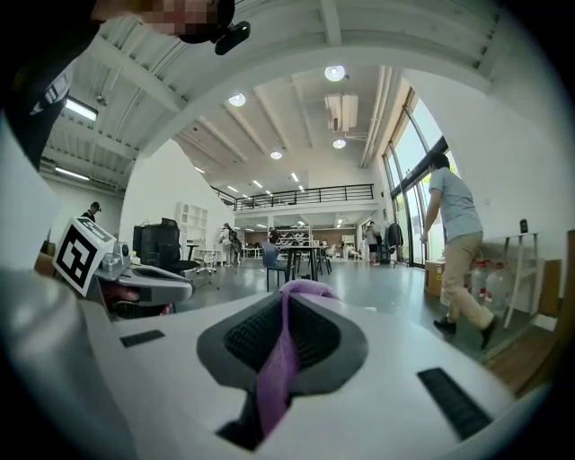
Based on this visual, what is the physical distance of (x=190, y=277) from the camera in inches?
98.24

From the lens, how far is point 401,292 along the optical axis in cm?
164.6

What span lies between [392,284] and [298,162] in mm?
6879

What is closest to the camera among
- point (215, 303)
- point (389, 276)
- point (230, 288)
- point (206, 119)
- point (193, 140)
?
point (215, 303)

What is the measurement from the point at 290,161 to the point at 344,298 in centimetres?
716.8

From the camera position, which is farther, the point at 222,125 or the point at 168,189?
the point at 222,125

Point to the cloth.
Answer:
(283, 355)

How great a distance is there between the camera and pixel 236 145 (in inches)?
249.14

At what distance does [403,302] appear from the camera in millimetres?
1318

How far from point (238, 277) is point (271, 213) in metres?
4.383

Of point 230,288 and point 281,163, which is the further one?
point 281,163

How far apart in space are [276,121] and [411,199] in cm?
581.3

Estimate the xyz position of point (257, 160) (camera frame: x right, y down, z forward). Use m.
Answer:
(-1.877, -4.031, 7.464)

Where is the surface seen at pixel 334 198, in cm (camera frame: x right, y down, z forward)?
(215.7, -141.3, 613.0)

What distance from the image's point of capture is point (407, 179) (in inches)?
120.58

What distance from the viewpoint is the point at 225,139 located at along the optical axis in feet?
18.703

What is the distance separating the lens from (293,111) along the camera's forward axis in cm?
442.1

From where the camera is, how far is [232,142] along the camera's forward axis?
6.083 m
